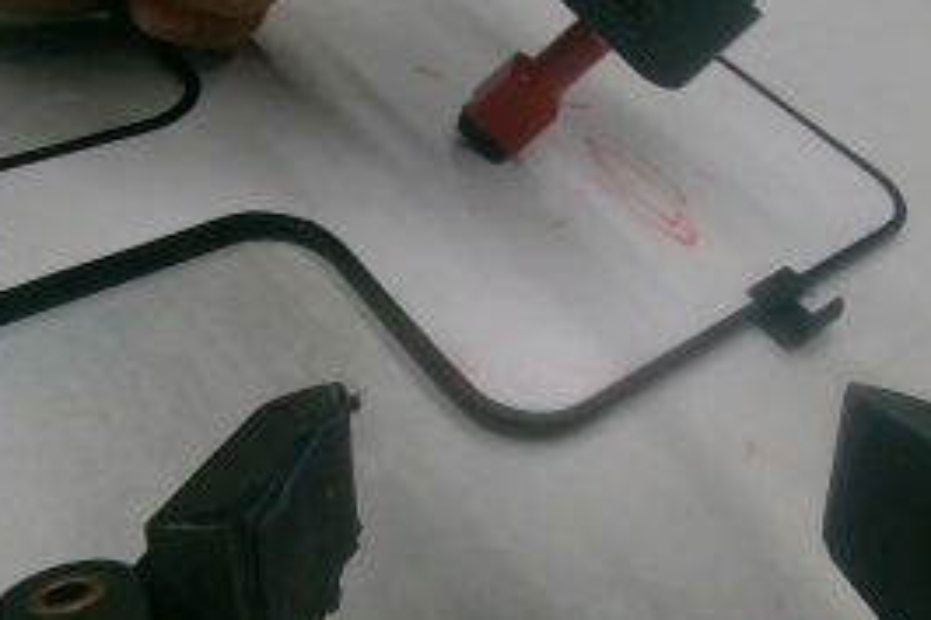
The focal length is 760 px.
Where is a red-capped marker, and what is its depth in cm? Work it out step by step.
Position in the image: (509, 113)
Edges: (507, 64), (556, 114)
Apparent size = √((556 − 507)² + (114 − 64)²) = 70 px
Physical size ≈ 1.7 cm
Distance = focal length × physical size ÷ apparent size = 760 × 1.7 ÷ 70 = 18.5 cm
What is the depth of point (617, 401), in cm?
16.5
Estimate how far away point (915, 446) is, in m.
0.083
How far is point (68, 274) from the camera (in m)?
0.152
